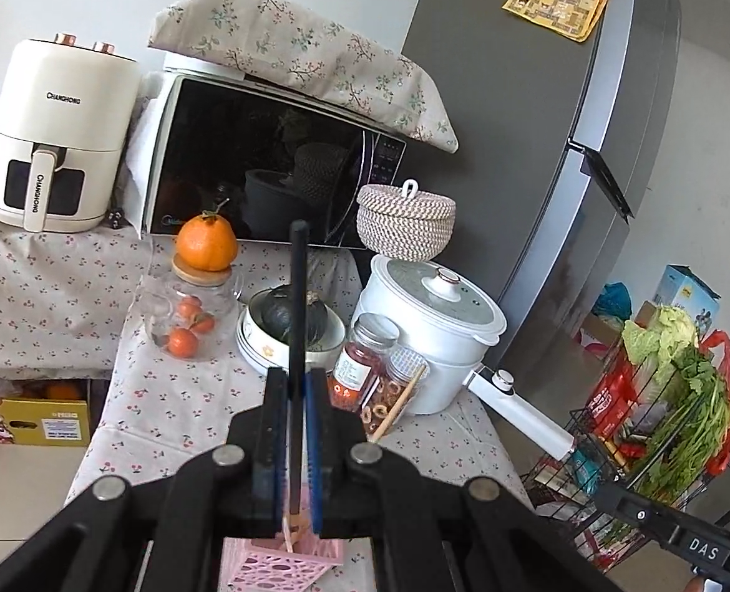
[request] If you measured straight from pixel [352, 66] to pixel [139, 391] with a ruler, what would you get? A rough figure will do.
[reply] That's roughly 22 in.
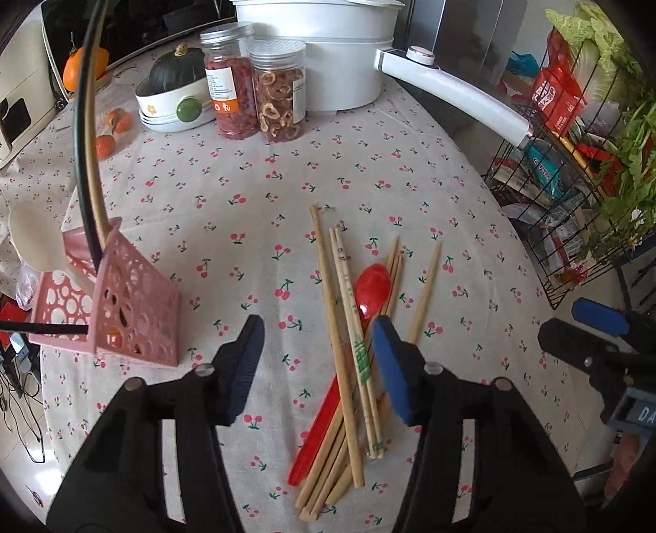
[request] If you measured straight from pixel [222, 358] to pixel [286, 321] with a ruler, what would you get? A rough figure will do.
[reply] That's roughly 4 in.
